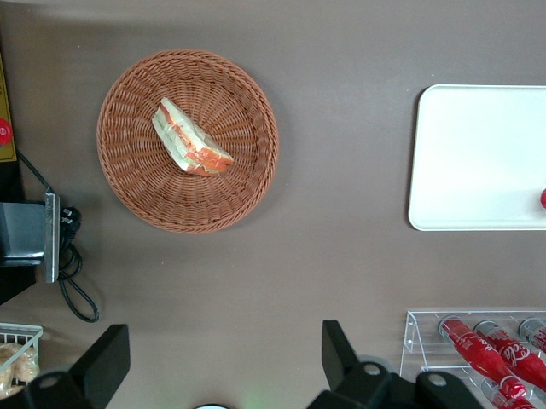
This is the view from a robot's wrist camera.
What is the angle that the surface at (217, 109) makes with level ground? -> 3°
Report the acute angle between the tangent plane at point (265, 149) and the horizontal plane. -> 57°
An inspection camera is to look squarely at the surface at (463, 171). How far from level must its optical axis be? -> 90°
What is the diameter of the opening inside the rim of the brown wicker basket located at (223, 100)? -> 27 cm
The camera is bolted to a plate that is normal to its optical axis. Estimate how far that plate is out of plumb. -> 79°
